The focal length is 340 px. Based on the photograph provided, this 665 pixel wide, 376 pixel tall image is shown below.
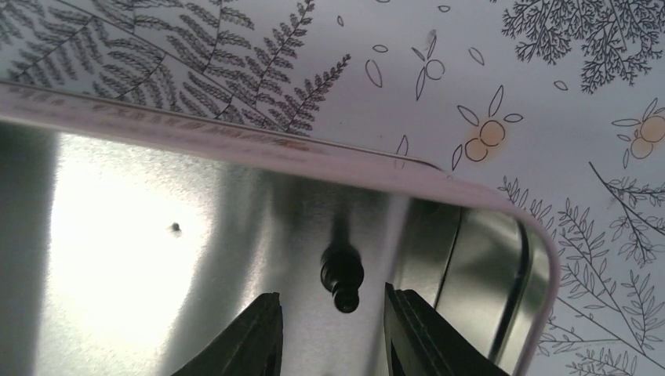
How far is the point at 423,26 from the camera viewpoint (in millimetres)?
112

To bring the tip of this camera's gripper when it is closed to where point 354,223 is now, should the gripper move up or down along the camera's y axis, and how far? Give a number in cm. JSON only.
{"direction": "up", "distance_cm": 2.2}

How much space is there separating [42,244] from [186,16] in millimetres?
98

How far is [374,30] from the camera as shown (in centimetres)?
11.2

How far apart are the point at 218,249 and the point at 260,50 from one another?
7.2 cm

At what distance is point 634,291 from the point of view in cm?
14.0

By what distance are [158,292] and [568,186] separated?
0.532 feet

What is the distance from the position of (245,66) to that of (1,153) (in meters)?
0.088

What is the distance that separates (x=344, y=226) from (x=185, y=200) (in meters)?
0.058

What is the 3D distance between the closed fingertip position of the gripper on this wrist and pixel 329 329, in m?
0.045

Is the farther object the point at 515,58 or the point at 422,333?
the point at 515,58

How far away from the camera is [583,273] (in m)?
0.137

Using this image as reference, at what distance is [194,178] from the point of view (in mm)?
119

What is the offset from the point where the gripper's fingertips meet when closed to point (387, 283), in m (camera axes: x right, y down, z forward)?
(0.018, 0.002, 0.033)

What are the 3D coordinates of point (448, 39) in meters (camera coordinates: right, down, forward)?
(0.039, -0.051, 0.113)

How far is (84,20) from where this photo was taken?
0.350 ft

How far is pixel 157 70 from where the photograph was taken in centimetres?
11.1

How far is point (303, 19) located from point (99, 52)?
0.221 ft

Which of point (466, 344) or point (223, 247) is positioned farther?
point (223, 247)

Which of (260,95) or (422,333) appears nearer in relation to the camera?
(422,333)

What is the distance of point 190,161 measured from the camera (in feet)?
0.383

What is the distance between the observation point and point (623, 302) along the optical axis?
141 millimetres

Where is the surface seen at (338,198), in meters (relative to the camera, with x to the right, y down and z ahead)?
(0.002, 0.003, 0.123)

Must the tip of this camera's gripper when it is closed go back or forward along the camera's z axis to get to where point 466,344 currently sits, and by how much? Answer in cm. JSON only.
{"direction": "back", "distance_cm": 3.3}

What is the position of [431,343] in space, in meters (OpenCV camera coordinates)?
(0.019, 0.029, 0.064)
